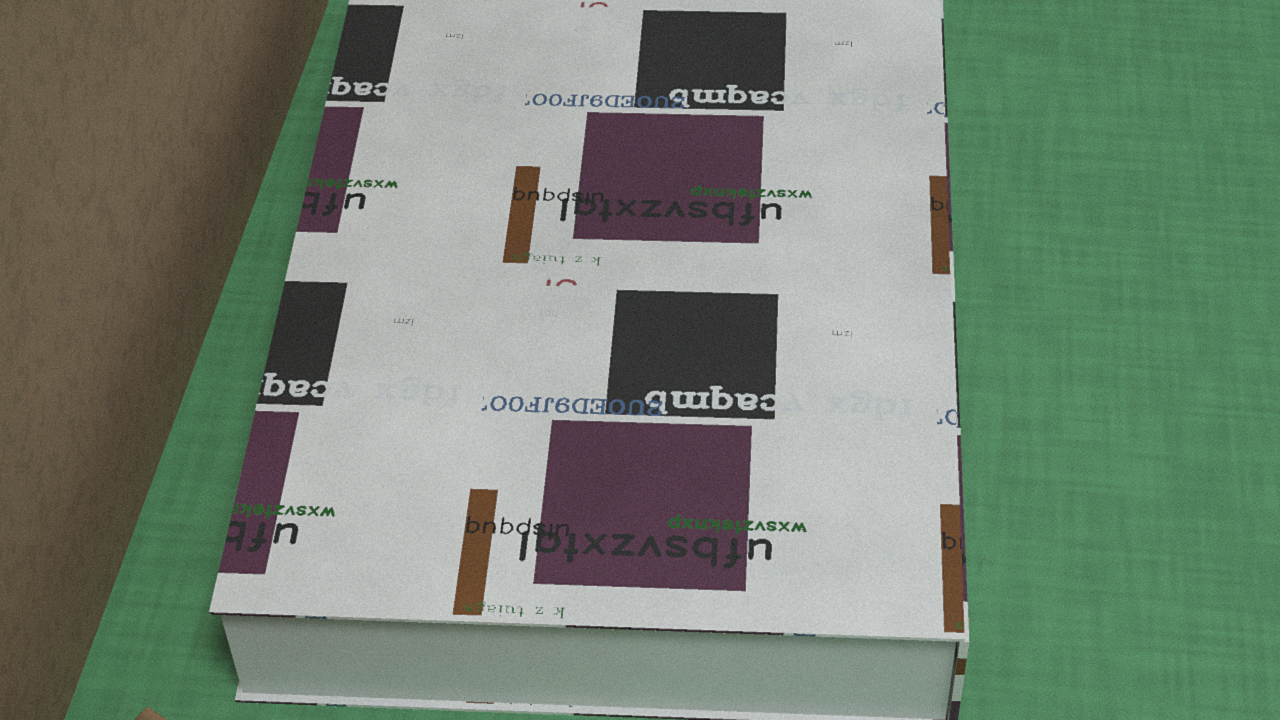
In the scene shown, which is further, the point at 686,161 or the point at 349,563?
the point at 686,161

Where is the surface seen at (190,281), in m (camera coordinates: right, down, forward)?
(-0.115, -0.020, 0.578)

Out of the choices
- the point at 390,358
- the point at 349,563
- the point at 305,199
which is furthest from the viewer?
the point at 305,199

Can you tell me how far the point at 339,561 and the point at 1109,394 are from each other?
203mm

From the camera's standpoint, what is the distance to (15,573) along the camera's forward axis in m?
0.48

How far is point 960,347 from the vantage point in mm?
585

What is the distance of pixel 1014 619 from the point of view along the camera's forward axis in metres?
0.53

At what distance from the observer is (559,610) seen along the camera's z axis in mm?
490

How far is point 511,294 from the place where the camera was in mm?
552

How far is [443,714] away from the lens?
0.52 m

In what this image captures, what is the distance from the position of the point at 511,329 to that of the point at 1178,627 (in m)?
0.17

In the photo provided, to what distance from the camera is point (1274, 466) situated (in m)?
0.56

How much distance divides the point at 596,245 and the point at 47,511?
5.92 inches

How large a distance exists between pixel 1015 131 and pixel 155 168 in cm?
24.3

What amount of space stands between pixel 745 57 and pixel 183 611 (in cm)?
21.0

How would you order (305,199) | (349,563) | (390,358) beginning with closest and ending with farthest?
1. (349,563)
2. (390,358)
3. (305,199)

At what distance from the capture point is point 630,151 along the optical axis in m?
0.58

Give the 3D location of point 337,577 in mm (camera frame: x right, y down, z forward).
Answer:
(-67, 48, 497)

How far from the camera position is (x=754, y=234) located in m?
0.56

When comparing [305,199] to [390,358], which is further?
[305,199]

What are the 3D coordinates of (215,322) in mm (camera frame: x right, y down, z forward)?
(-113, -10, 598)

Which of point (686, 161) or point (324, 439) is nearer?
point (324, 439)

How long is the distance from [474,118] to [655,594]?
16.1 centimetres
